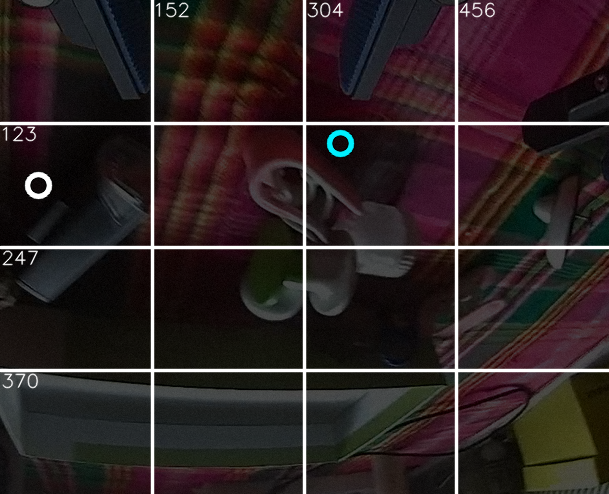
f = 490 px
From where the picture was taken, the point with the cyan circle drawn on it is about 16.3 centimeters away.
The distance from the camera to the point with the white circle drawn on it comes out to 15.1 centimeters.
